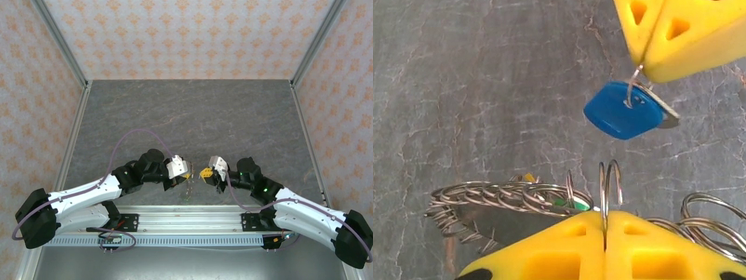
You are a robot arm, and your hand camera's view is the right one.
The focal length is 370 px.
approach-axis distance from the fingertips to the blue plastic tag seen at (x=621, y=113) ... 3.2 centimeters
